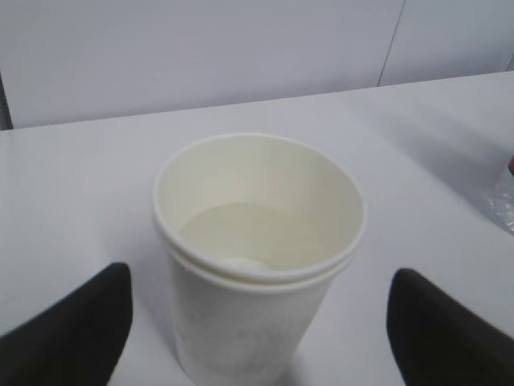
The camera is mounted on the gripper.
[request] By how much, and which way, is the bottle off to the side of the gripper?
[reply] 17.4 centimetres right
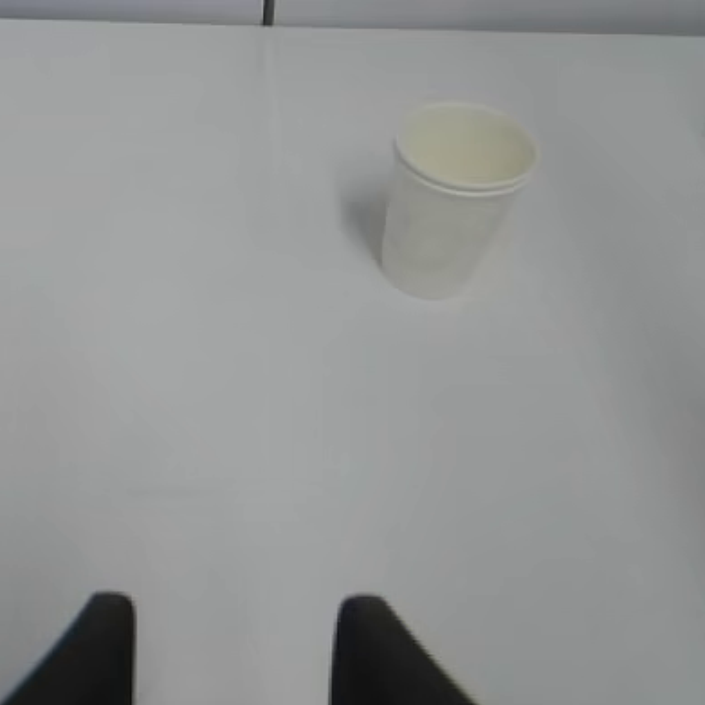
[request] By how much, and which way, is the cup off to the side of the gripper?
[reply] 12.5 centimetres right
